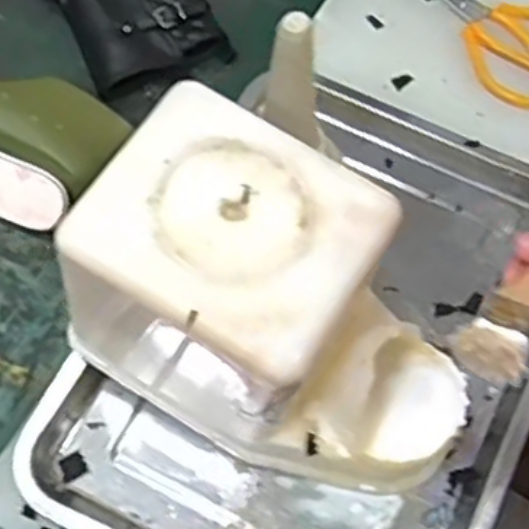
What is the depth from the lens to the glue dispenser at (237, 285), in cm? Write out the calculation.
Edges: (80, 194), (463, 428)
True size across the view ≈ 26.9 cm
Size in pixels = √((463 − 80)² + (428 − 194)²) = 449 px
Focal length ≈ 870 px
Distance = focal length × true size / size in pixels = 870 × 26.9 / 449 = 52.1 cm
